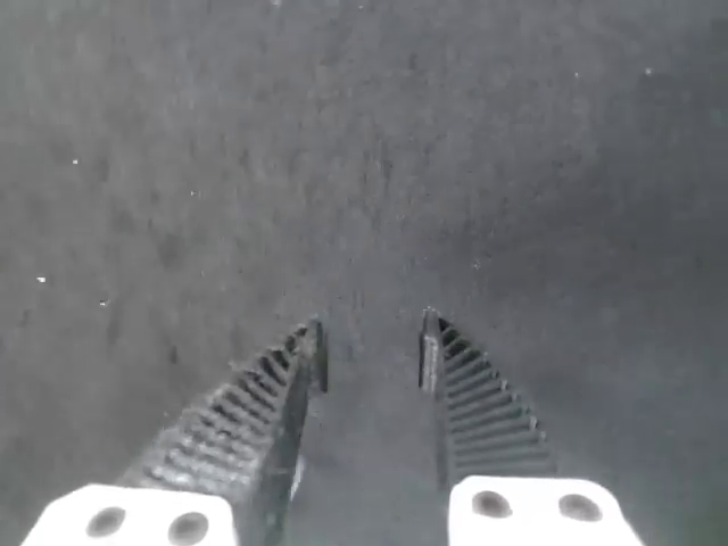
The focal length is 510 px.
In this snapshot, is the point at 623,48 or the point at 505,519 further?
the point at 623,48

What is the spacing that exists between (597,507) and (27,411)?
200 millimetres

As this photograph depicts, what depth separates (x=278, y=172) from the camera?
181mm

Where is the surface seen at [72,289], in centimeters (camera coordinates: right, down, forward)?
(-11.1, 0.6, 19.0)

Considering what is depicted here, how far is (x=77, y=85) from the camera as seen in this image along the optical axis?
19.1cm

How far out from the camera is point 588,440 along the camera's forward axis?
0.17 metres

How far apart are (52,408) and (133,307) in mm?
49

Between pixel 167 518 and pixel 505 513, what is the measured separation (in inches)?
1.91

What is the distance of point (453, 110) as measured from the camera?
17.4 cm

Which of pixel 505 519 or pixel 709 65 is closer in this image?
pixel 505 519

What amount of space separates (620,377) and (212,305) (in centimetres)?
14.1

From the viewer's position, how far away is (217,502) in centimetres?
7.5

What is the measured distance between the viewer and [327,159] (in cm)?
17.9

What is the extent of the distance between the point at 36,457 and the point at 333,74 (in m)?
0.18

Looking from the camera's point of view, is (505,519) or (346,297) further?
(346,297)

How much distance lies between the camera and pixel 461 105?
0.17 metres

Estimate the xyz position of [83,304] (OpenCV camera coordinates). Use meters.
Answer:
(-0.107, 0.011, 0.190)

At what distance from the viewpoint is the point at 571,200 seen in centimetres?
16.9

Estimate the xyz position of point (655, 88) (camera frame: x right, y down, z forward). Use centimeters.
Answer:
(9.1, -6.0, 16.7)

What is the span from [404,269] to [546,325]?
5.1 cm

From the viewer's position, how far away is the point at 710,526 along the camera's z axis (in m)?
0.17
